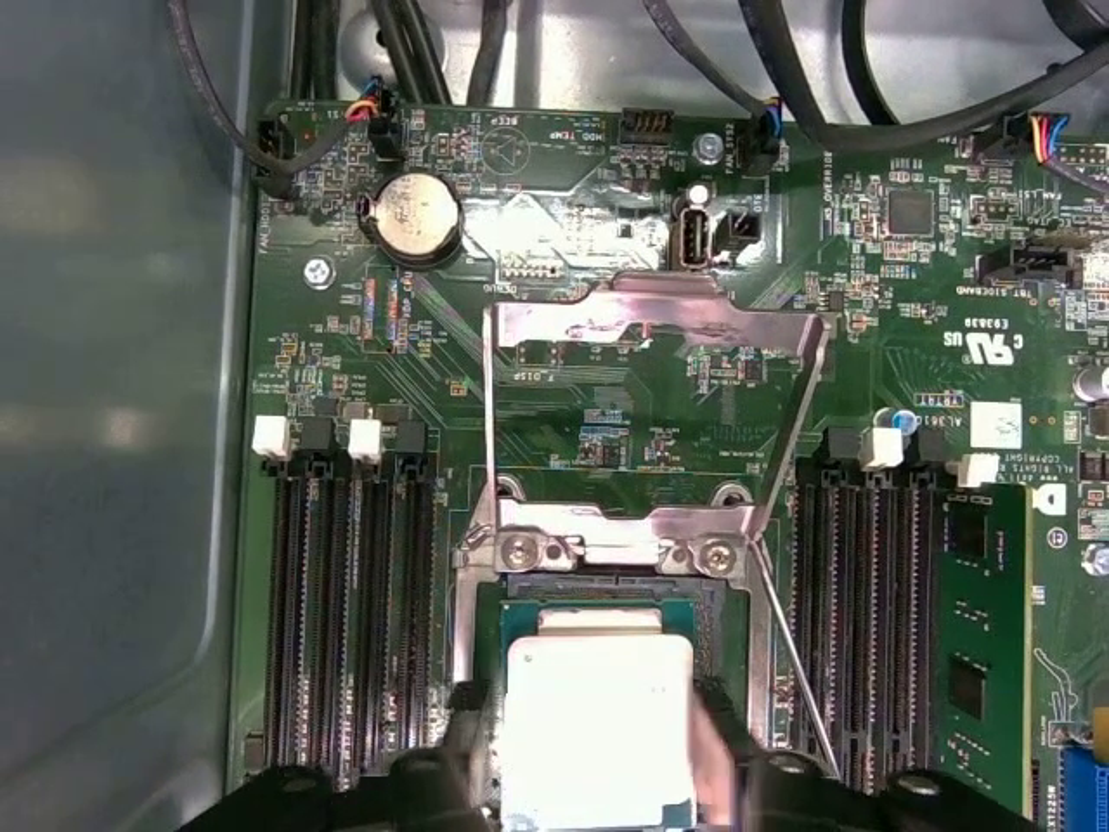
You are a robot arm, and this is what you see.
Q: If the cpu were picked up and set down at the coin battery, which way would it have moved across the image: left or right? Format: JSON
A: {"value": "left"}
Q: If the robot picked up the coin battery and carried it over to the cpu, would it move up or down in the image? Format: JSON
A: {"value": "down"}
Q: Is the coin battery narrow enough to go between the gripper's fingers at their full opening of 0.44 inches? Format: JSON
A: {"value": false}
